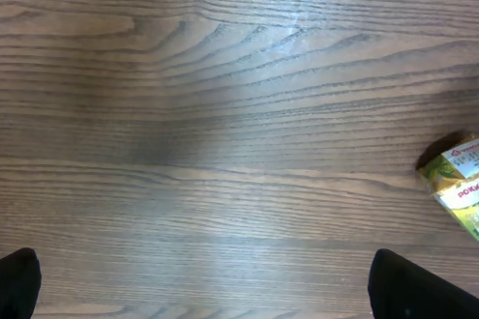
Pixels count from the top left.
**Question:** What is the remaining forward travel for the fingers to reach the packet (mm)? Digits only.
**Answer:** 147

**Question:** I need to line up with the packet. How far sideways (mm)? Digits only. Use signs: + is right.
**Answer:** 208

